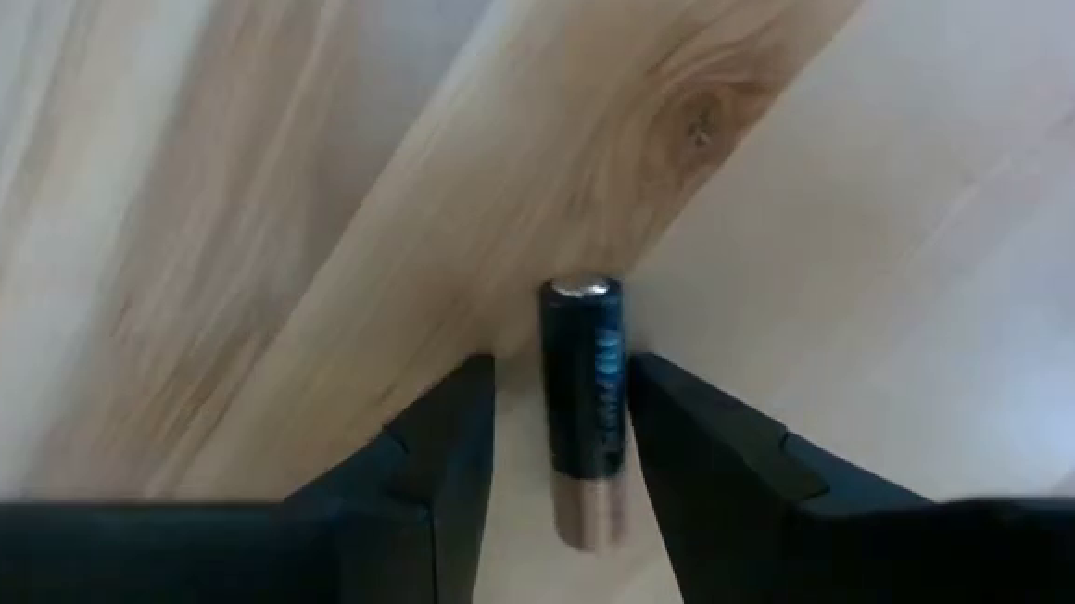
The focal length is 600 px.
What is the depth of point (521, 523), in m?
0.12
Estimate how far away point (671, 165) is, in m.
0.09
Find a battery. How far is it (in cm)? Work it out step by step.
Location: (582, 325)
Opposite edges: (547, 414), (625, 410)
Apparent span = sqrt((625 - 547)^2 + (414 - 410)^2) = 78 px
Real span: about 1.3 cm
Distance = focal length * real span / apparent span = 600 * 1.3 / 78 = 10.0 cm
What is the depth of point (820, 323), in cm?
10.2
